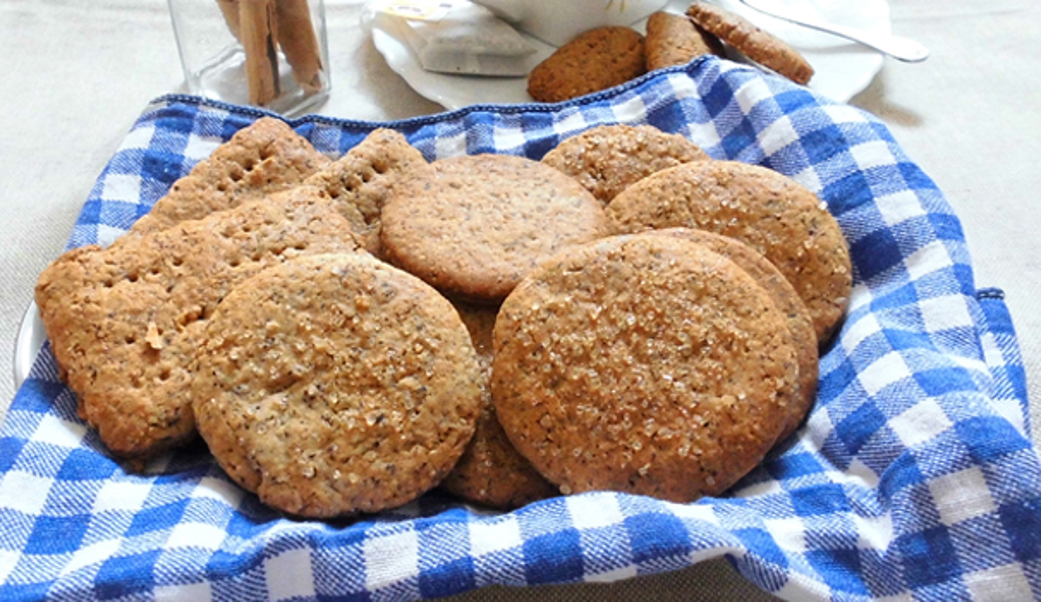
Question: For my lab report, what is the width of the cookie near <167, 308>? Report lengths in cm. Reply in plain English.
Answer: To fit around the cookie near <167, 308>, the fingers should spread 5.1 centimetres.

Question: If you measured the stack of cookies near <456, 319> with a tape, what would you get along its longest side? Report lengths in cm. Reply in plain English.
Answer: At its longest, the stack of cookies near <456, 319> measures roughly 19.2 centimetres.

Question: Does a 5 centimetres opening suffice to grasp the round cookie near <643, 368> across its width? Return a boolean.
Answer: false

